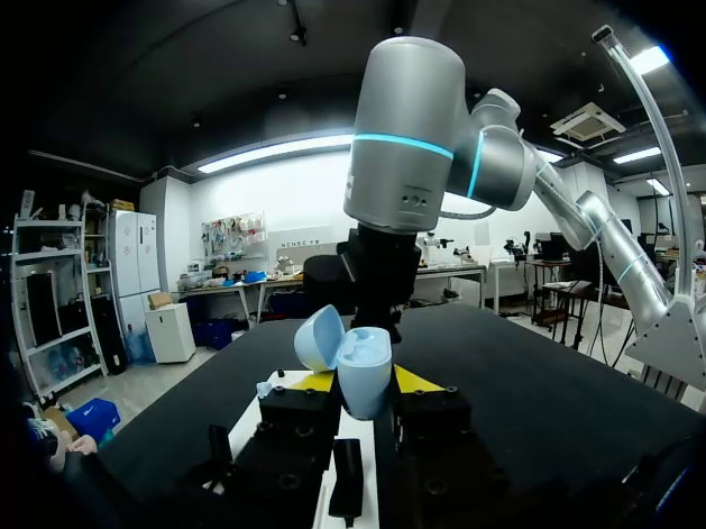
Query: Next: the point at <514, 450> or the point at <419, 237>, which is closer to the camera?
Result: point at <514, 450>
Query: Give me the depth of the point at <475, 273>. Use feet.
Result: 7.3
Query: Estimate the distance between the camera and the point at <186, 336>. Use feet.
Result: 6.9
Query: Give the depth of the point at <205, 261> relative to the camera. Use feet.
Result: 10.6
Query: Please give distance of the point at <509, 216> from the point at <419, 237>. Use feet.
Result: 5.3
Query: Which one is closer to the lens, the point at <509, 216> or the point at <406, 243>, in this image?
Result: point at <406, 243>
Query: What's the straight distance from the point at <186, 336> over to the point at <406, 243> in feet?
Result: 9.3
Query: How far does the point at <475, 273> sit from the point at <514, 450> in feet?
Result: 7.9
